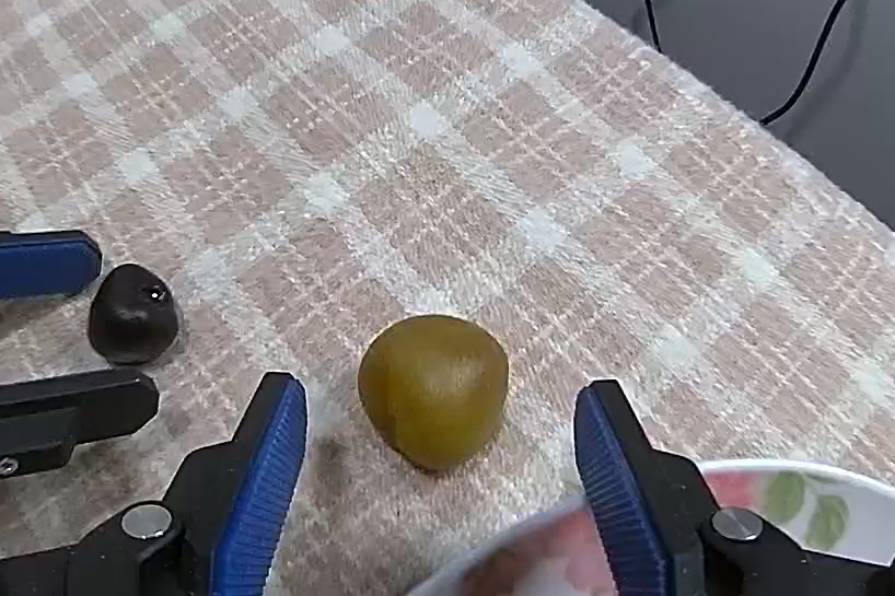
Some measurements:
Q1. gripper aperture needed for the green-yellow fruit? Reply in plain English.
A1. The true width of the green-yellow fruit is 3.4 cm.

